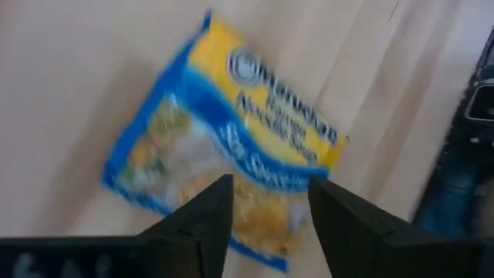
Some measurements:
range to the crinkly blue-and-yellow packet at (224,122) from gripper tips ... 4.5 centimeters
